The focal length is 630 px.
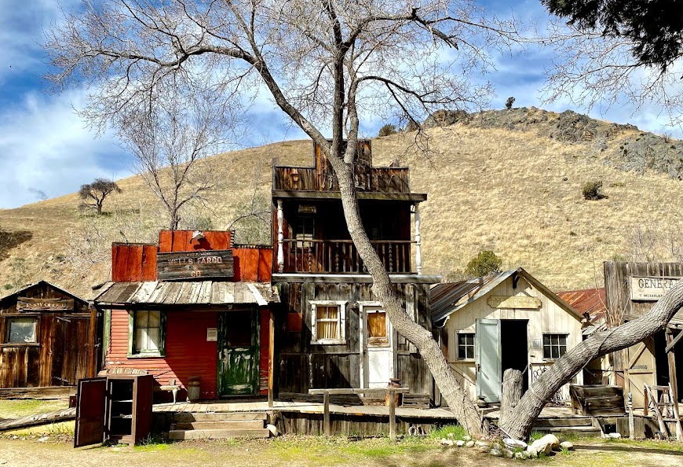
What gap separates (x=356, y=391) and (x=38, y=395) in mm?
10073

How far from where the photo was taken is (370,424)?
1281cm

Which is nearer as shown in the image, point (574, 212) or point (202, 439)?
point (202, 439)

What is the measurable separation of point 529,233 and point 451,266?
840 cm

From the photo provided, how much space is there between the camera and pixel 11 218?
61.9m

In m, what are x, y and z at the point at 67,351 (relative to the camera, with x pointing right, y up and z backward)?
(-7.80, -3.37, -18.23)

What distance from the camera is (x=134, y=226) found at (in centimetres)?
3916

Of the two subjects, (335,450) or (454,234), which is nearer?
(335,450)

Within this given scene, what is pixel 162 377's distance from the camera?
52.0 feet

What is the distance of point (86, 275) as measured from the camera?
44.8 metres

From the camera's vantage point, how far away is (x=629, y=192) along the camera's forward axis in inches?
2057

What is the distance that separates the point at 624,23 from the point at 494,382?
1001 cm

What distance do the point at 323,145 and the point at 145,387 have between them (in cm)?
587

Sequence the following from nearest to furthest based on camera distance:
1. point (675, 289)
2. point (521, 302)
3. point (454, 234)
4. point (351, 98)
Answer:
point (675, 289)
point (351, 98)
point (521, 302)
point (454, 234)

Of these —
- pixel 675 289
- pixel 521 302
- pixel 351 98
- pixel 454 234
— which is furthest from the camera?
pixel 454 234

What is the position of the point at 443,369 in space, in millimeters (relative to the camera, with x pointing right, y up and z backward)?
(1941, -2596, -11925)

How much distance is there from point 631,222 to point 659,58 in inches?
1500

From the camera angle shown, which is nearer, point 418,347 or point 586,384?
point 418,347

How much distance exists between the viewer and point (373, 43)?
12606mm

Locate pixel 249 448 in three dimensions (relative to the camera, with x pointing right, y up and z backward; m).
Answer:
(-1.70, -3.97, -11.71)

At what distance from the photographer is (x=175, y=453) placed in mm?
11273

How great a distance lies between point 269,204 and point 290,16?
29.9 meters

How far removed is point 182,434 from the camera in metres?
12.4
